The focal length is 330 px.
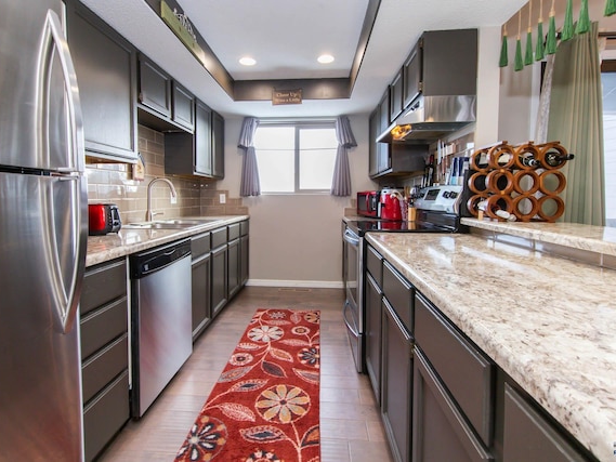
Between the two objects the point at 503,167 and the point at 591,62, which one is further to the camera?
the point at 591,62

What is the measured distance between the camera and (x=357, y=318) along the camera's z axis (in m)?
2.17

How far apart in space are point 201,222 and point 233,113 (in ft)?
5.27

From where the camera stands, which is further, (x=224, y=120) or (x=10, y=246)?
(x=224, y=120)

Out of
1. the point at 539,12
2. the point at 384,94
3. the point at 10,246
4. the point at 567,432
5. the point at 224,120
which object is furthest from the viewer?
the point at 224,120

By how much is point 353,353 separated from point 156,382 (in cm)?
126

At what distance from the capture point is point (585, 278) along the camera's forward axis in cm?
93

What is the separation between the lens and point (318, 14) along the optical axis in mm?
2249

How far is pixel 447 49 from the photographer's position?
2.03 m

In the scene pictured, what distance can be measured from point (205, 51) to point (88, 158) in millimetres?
1222

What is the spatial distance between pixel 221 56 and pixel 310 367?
8.71 feet

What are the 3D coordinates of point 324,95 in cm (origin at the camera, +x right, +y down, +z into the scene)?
(17, -139, 336)

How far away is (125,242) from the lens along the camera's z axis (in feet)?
5.33

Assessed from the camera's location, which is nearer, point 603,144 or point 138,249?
point 138,249

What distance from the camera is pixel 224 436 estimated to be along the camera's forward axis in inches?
61.0

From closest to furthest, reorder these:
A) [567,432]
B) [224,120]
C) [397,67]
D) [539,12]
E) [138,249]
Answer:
[567,432], [138,249], [539,12], [397,67], [224,120]

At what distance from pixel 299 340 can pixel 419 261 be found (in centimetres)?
172

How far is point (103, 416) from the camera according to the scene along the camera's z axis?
138 cm

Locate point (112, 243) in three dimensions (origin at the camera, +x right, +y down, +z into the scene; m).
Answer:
(-0.94, 0.06, 1.59)

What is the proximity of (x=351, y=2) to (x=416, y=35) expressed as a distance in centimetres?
47

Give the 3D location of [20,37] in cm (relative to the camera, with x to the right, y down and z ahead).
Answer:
(-77, -52, 89)

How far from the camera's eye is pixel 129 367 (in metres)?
1.58

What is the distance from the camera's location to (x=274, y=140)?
4.30 m
